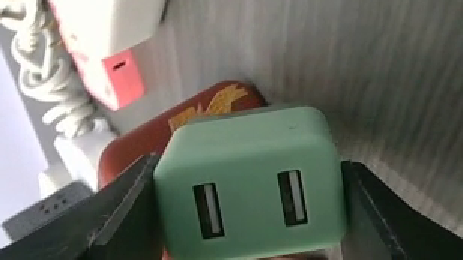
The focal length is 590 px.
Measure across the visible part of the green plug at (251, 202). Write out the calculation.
Actual size: about 3.5 cm
Opposite edges: (239, 113), (260, 259)
Size in the image = sqrt((260 - 239)^2 + (259 - 113)^2) = 148 px
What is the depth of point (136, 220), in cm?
10.4
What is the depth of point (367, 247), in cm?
10.5
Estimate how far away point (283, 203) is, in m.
0.124
